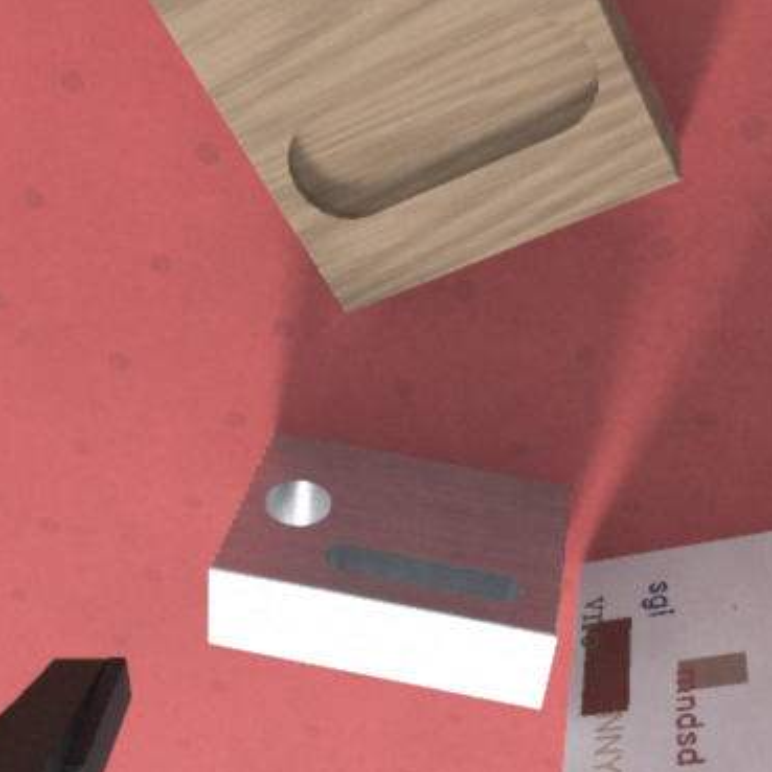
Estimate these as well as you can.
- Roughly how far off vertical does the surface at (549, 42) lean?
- roughly 90 degrees
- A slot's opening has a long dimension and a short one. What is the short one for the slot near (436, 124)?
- roughly 2.3 cm
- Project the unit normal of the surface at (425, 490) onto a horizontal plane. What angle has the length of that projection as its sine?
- roughly 90 degrees
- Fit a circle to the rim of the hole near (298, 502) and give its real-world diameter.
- roughly 1.6 cm
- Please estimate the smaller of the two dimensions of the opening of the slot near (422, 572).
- roughly 0.8 cm
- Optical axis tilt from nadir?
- roughly 36 degrees
